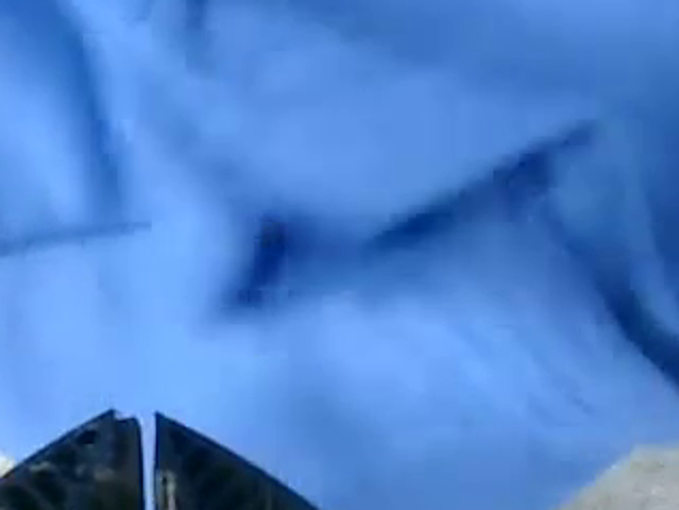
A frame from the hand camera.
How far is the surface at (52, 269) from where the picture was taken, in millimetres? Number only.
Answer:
156
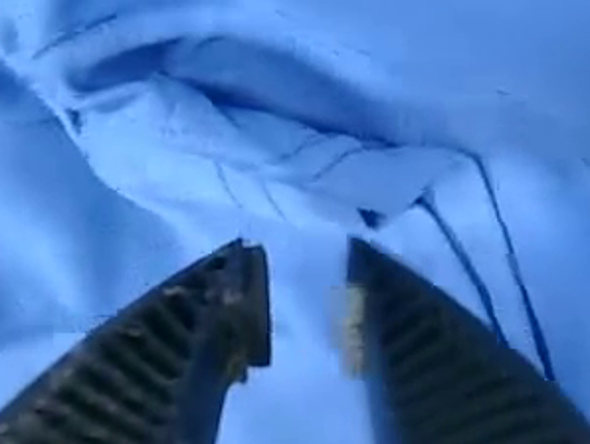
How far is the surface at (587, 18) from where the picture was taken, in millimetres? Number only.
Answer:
128
